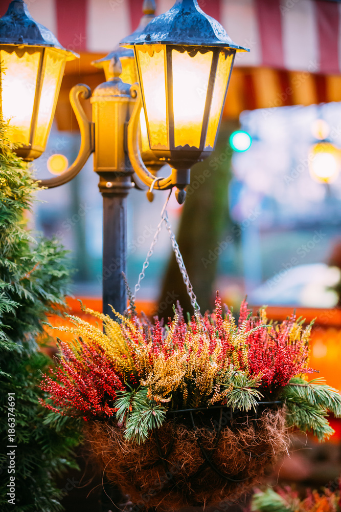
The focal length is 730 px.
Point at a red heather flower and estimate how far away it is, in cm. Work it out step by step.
Location: (82, 382)
Edges: (78, 416), (86, 343)
Apparent size = √((86 - 78)² + (416 - 343)²) = 73 px
Physical size ≈ 12.8 cm
Distance from the camera = focal length · physical size / apparent size = 730 · 12.8 / 73 = 128.0 cm
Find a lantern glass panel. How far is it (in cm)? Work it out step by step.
Location: (154, 92)
Edges: (150, 46), (159, 147)
Apparent size = √((159 - 150)² + (147 - 46)²) = 101 px
Physical size ≈ 18.8 cm
Distance from the camera = focal length · physical size / apparent size = 730 · 18.8 / 101 = 135.9 cm
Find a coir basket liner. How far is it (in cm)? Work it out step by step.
Location: (191, 456)
Edges: (100, 467), (288, 444)
Apparent size = √((288 - 100)² + (467 - 444)²) = 189 px
Physical size ≈ 32.0 cm
Distance from the camera = focal length · physical size / apparent size = 730 · 32.0 / 189 = 123.6 cm
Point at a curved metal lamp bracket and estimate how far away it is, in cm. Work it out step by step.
Location: (135, 149)
Edges: (130, 87), (154, 188)
Apparent size = √((154 - 130)² + (188 - 87)²) = 104 px
Physical size ≈ 20.8 cm
Distance from the camera = focal length · physical size / apparent size = 730 · 20.8 / 104 = 146.0 cm
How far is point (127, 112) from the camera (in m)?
1.521
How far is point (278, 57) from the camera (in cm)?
215.5
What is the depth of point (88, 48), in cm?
198.0
